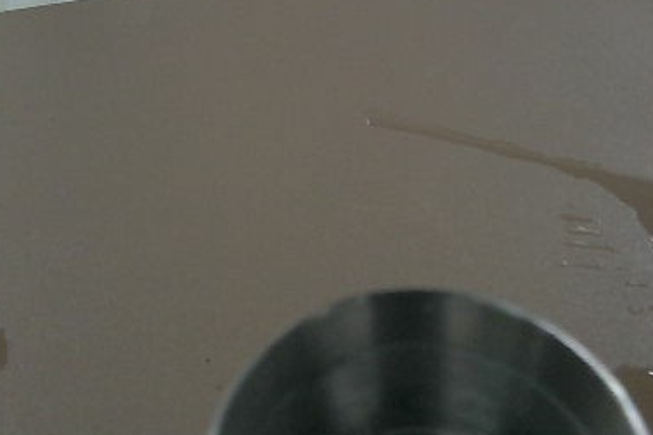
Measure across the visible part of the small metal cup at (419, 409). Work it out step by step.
Actual size ≈ 9.4 cm
Opposite edges: (224, 409), (638, 409)
Size in the image = 638 − 224 = 414 px
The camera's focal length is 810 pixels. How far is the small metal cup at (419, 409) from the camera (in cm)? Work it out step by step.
Depth = focal length × actual size / size in the image = 810 × 9.4 / 414 = 18.4 cm
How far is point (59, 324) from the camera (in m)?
0.251
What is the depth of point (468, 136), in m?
0.302
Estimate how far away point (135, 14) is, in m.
0.399
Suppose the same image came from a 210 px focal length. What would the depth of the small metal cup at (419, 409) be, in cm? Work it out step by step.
Depth = focal length × actual size / size in the image = 210 × 9.4 / 414 = 4.8 cm
